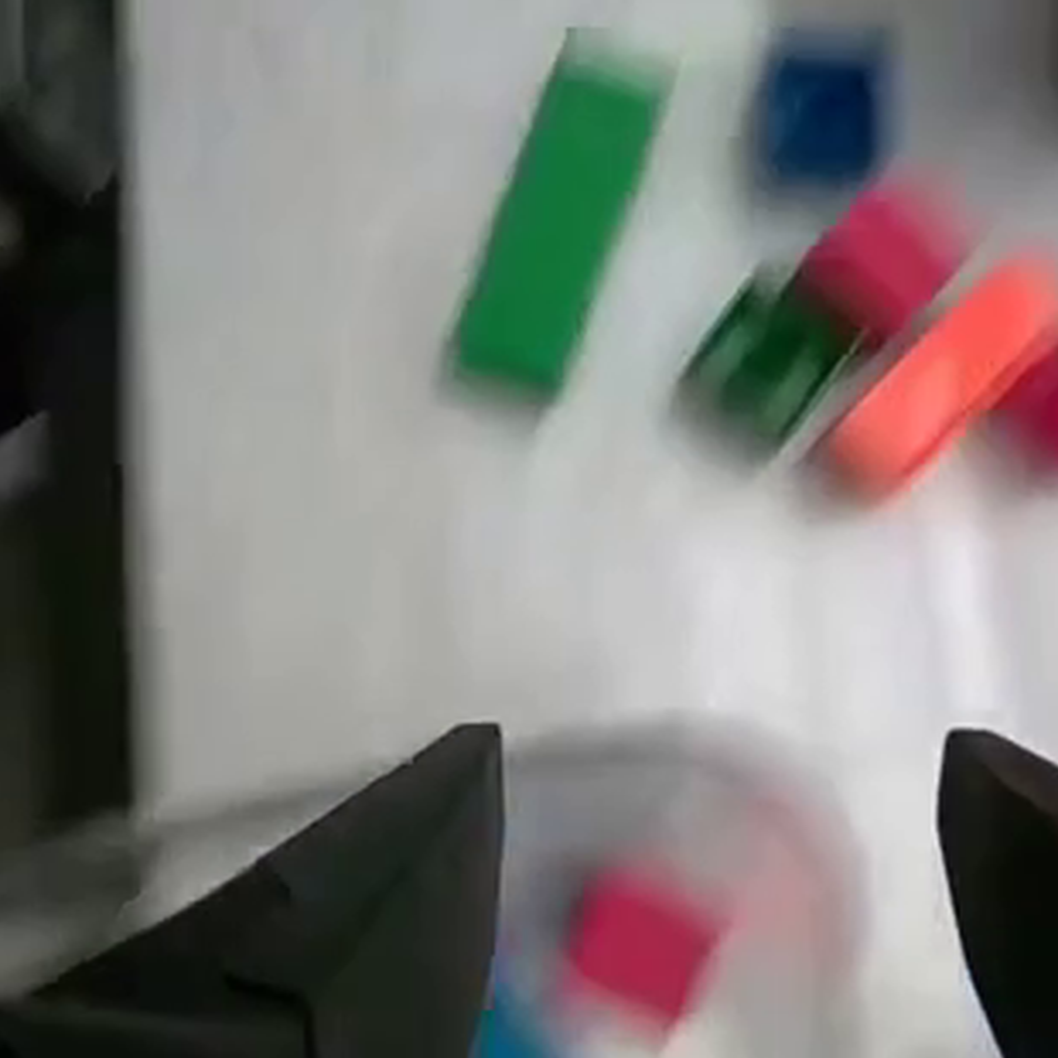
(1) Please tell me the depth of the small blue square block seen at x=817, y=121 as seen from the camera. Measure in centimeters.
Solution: ~28.2 cm
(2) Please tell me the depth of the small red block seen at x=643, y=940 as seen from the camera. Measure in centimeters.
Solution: ~24.8 cm
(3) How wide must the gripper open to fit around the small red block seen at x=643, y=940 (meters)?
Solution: ~0.030 m
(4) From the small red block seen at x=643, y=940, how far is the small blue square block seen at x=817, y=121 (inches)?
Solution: ~8.1 in
